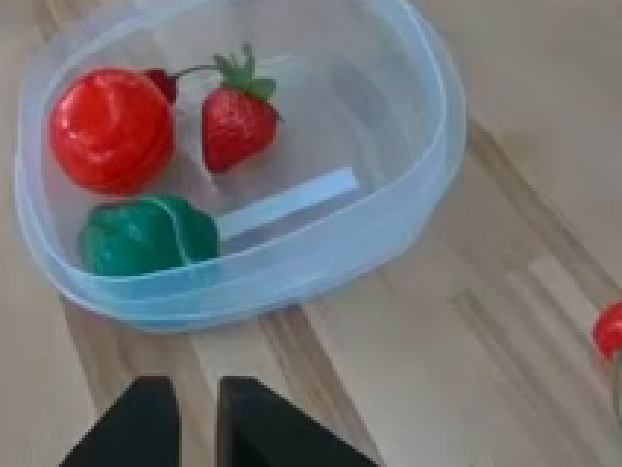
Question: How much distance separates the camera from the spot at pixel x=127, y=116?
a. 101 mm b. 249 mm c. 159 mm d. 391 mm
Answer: d. 391 mm

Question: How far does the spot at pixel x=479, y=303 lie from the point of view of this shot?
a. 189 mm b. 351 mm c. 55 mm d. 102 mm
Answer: b. 351 mm

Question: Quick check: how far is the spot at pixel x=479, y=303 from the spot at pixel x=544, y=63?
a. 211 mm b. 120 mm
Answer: b. 120 mm

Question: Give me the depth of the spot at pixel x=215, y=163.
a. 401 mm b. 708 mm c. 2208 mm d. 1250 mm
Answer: a. 401 mm

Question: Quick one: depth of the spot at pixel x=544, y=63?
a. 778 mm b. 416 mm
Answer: b. 416 mm

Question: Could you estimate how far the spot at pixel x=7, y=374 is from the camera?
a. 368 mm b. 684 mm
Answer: a. 368 mm

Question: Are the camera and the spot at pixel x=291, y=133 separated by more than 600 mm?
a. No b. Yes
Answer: a. No

